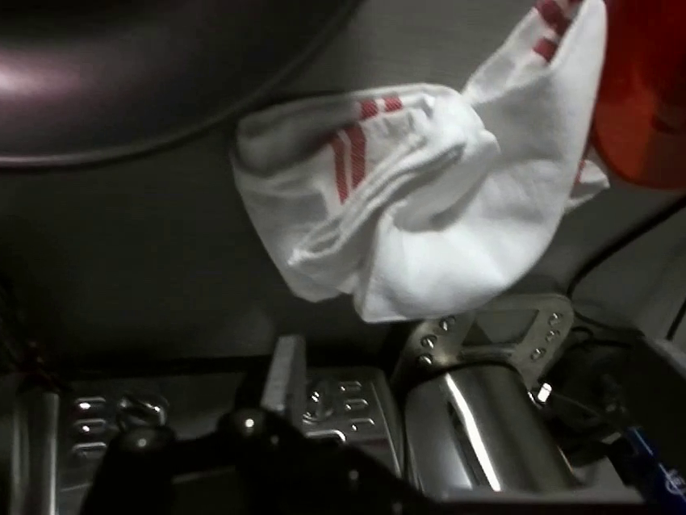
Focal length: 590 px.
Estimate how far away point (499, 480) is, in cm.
44.0
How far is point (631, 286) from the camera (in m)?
0.560
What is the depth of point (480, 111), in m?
0.336
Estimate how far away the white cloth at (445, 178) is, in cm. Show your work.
Real size ~ 19.9 cm
Edge pixels: (267, 249), (589, 121)
Apparent size = sqrt((589 - 267)**2 + (249 - 121)**2) = 347 px
Depth = focal length * real size / apparent size = 590 * 19.9 / 347 = 33.8 cm
